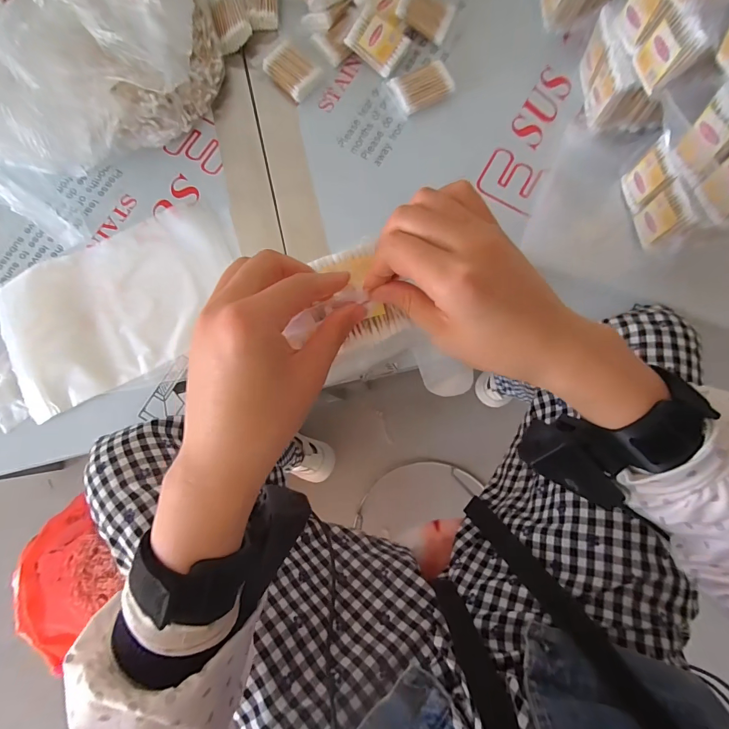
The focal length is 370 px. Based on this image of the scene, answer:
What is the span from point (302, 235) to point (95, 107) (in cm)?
26.4

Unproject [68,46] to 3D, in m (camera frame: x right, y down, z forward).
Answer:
(-0.298, -0.322, 0.373)

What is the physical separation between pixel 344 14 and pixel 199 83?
219 mm

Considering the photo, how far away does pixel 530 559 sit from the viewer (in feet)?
1.215

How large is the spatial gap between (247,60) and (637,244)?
0.581 meters

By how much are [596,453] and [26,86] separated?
22.02 inches

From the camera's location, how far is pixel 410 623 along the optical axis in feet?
1.182

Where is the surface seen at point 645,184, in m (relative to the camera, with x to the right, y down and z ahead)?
(0.330, -0.211, 0.423)

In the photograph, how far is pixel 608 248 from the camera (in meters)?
0.448

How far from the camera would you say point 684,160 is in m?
0.368

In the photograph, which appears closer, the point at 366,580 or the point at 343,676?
the point at 343,676

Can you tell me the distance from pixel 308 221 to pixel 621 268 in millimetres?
393

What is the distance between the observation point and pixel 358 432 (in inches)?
35.28

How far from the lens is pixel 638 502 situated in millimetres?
233

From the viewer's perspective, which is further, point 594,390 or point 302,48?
point 302,48

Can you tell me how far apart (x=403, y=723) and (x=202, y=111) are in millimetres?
706

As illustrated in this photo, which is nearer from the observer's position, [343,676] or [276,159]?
[343,676]

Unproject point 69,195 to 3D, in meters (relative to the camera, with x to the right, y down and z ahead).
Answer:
(-0.393, -0.227, 0.498)

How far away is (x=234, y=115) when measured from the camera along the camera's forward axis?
0.517 metres

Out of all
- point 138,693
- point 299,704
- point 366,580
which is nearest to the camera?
point 138,693

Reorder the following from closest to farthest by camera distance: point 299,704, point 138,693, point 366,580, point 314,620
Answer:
point 138,693 → point 299,704 → point 314,620 → point 366,580

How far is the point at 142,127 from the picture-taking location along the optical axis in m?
0.468

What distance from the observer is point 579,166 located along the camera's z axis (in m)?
0.461
